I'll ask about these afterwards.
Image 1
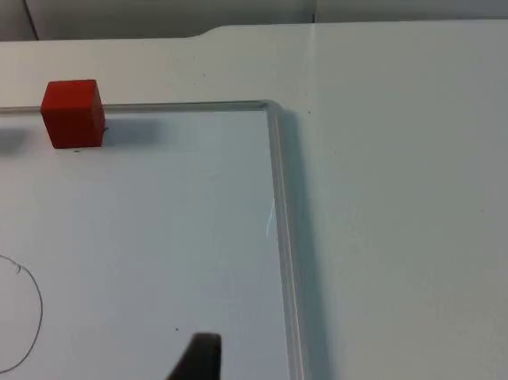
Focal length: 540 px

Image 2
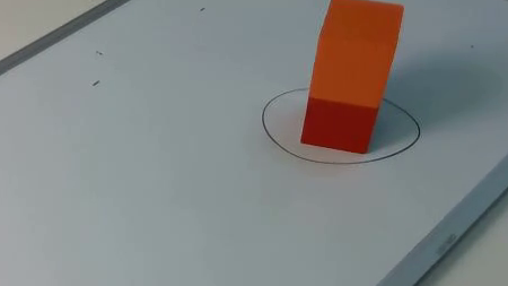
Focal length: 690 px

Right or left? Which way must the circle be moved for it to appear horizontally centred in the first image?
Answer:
right
